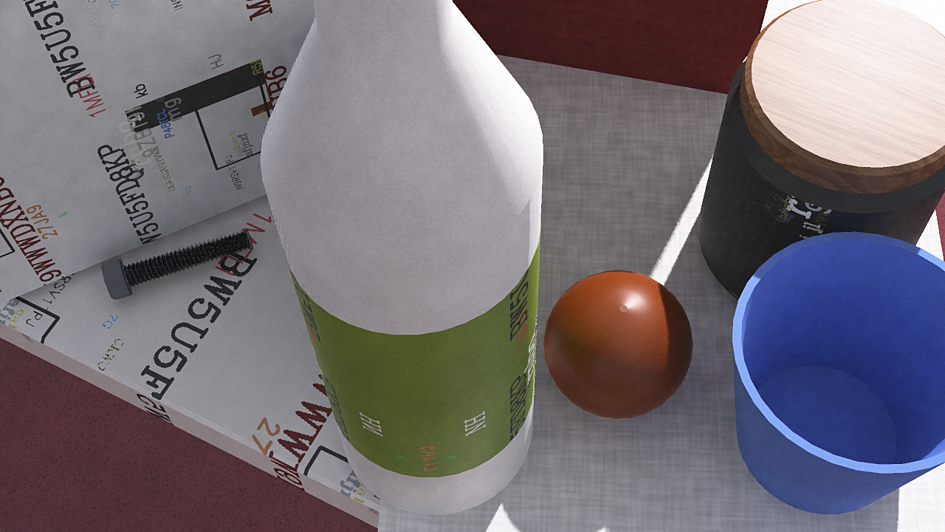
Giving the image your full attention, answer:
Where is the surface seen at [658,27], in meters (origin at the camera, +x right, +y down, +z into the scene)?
(0.082, -0.104, 0.548)

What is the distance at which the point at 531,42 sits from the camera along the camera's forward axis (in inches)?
22.70

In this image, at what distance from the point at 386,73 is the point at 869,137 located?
21.1 centimetres

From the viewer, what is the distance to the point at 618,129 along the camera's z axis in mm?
566

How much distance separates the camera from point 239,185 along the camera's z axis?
21.19 inches

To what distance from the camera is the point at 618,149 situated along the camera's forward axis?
56.1 cm

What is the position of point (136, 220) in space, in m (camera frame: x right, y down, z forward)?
(-0.141, -0.019, 0.525)

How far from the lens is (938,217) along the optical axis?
1.570 metres

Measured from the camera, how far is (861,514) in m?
0.473

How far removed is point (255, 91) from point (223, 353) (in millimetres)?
109

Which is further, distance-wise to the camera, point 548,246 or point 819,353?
point 548,246

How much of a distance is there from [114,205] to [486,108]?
25.5cm

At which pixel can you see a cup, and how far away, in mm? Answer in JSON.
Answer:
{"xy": [841, 370], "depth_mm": 498}

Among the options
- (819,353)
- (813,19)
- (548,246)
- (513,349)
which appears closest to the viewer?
(513,349)

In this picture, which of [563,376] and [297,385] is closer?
[563,376]

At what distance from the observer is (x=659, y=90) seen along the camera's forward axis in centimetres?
57.7

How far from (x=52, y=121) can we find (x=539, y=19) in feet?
0.719

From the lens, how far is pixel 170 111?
48.2cm

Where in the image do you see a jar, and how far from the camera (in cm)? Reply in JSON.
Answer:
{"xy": [826, 135], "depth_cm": 42.7}
